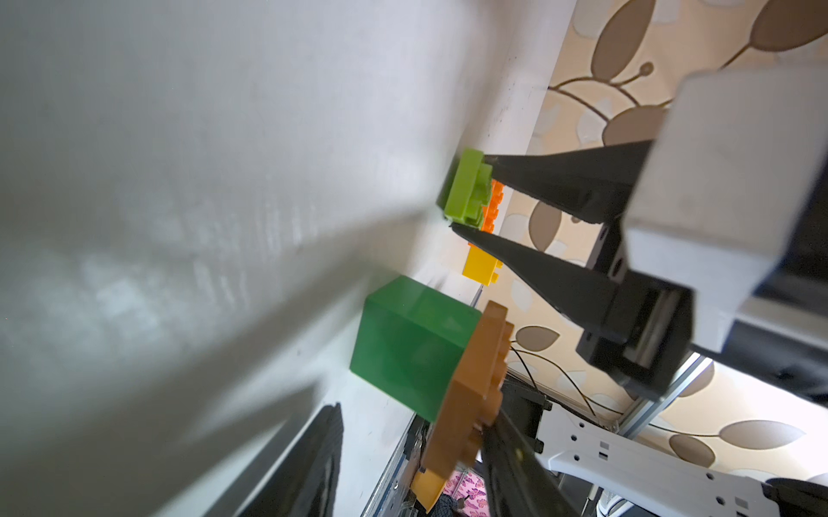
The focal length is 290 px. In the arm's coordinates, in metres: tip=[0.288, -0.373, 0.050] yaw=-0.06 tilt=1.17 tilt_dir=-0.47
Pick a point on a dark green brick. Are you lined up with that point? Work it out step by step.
Dark green brick: pixel (412, 345)
Spot straight below the gripper: (335, 378)
Error right in the picture ≈ 0.018 m
Error up in the picture ≈ 0.010 m
Picture right, in the arm's axes = (cos(yaw), sin(yaw)) = (cos(-0.06), sin(-0.06)) = (0.998, -0.060)
Picture up, in the arm's axes = (-sin(yaw), cos(yaw)) = (0.060, 0.998)
Move = error right × picture right + error up × picture up = 0.018 × (0.998, -0.060) + 0.010 × (0.060, 0.998) = (0.019, 0.009) m
Target = tip + move = (0.288, -0.373) + (0.019, 0.009) = (0.307, -0.364) m
Distance to move = √(0.019² + 0.009²) = 0.021 m
Lined up (within 0.02 m)? 0.021 ≥ 0.02, so no
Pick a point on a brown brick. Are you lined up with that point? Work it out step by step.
Brown brick: pixel (471, 393)
Spot straight below the gripper: (335, 378)
Error right in the picture ≈ 0.005 m
Error up in the picture ≈ 0.027 m (as if seen from straight overhead; perspective puts the point's pixel below the landing spot)
Picture right, in the arm's axes = (cos(yaw), sin(yaw)) = (cos(-0.06), sin(-0.06)) = (0.998, -0.060)
Picture up, in the arm's axes = (-sin(yaw), cos(yaw)) = (0.060, 0.998)
Move = error right × picture right + error up × picture up = 0.005 × (0.998, -0.060) + 0.027 × (0.060, 0.998) = (0.007, 0.027) m
Target = tip + move = (0.288, -0.373) + (0.007, 0.027) = (0.295, -0.346) m
Distance to move = √(0.007² + 0.027²) = 0.028 m
Lined up (within 0.02 m)? 0.028 ≥ 0.02, so no
